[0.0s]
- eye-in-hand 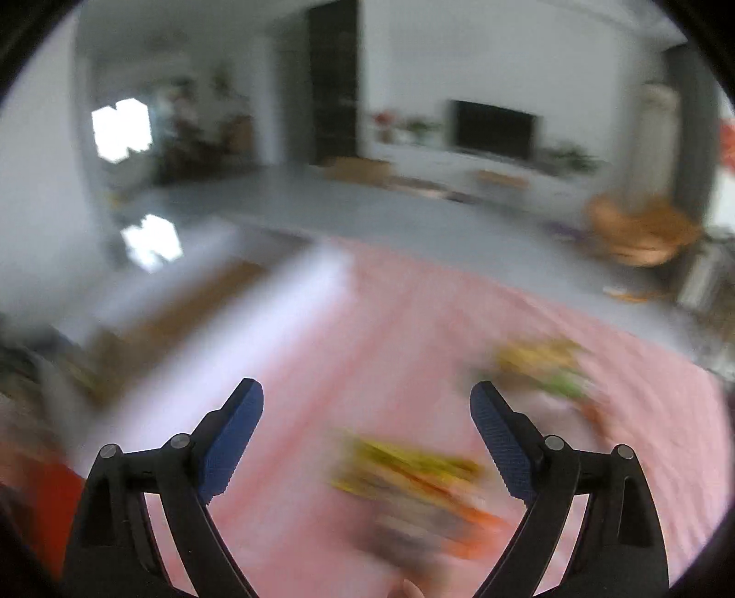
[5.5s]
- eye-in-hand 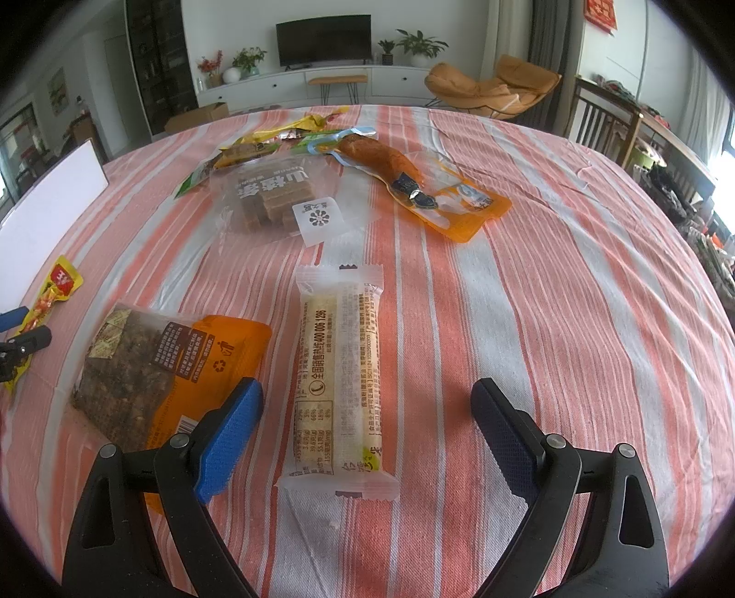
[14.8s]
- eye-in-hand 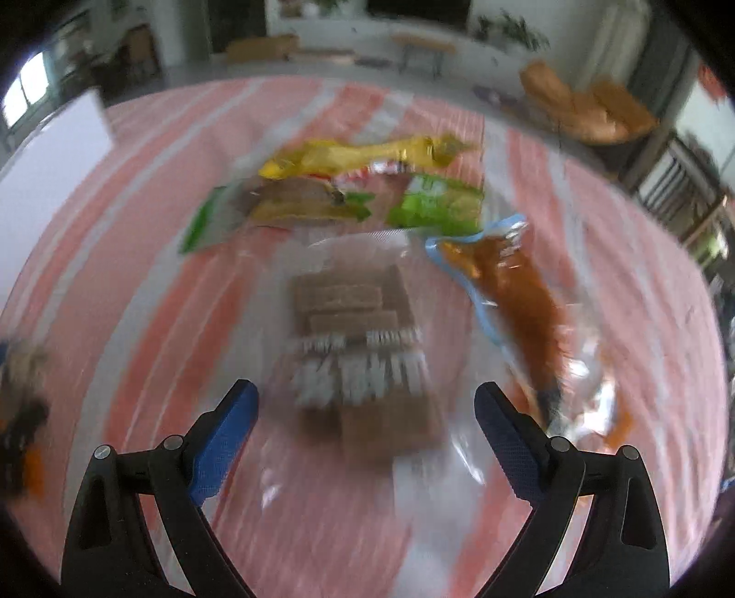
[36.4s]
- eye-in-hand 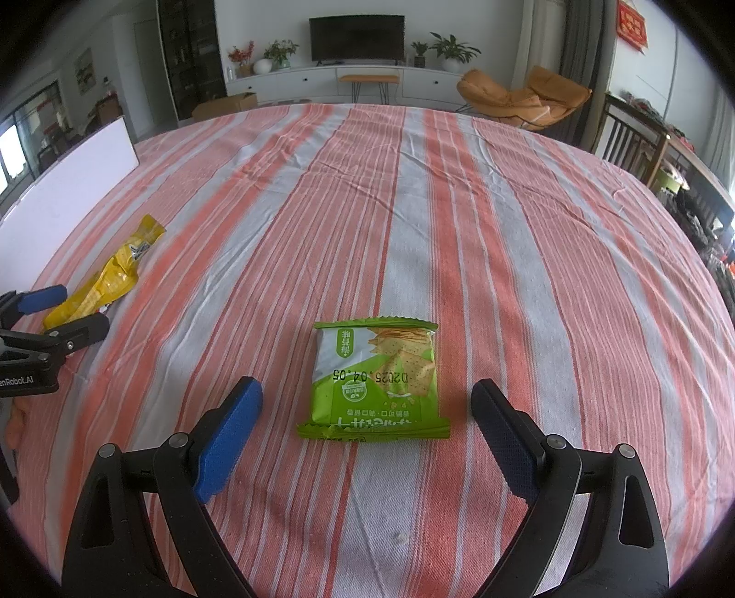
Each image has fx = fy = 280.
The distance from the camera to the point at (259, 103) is 2.2 meters.
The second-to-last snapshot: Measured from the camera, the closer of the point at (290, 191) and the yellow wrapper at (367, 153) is the point at (290, 191).
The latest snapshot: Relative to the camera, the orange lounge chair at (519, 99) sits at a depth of 1.1 meters.
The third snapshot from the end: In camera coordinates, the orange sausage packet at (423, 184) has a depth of 0.2 meters.
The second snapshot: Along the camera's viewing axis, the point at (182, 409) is 0.1 meters out.
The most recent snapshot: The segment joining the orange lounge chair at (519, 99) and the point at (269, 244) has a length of 1.7 meters.
